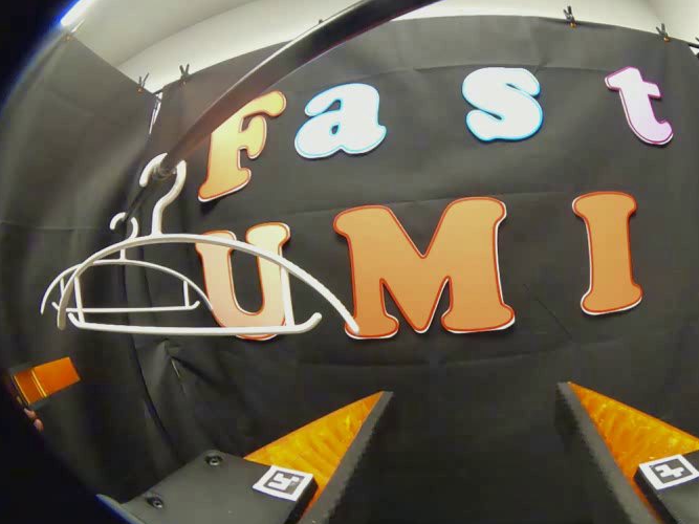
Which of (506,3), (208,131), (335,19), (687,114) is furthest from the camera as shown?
(506,3)

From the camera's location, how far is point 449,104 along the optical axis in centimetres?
71.1

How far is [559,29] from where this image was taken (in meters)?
0.646

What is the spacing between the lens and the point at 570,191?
0.615 m

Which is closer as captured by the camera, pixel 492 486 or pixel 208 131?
pixel 208 131

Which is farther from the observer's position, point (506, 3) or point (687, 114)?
point (506, 3)

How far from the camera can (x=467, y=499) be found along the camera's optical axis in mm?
652

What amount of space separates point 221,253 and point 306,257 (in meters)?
0.231

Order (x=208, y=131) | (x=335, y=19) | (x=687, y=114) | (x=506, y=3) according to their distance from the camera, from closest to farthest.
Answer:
(x=335, y=19)
(x=208, y=131)
(x=687, y=114)
(x=506, y=3)

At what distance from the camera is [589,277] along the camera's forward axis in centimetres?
59.1

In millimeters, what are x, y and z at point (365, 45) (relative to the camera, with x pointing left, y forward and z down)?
(17, 802, -709)

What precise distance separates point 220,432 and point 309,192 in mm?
809

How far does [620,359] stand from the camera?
0.553m

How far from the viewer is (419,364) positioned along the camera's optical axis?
2.259 feet

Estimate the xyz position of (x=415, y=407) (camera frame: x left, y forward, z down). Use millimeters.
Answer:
(-125, 688, 374)

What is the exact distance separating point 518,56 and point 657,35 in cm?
68.1

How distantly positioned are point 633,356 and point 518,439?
14.28 inches

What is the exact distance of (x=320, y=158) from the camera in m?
0.777

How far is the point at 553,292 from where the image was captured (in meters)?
0.613

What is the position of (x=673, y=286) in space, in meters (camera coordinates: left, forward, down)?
(-0.756, 0.520, 0.081)

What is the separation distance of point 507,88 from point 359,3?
755 mm

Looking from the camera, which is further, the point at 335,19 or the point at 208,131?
the point at 208,131

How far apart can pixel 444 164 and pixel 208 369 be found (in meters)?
0.857
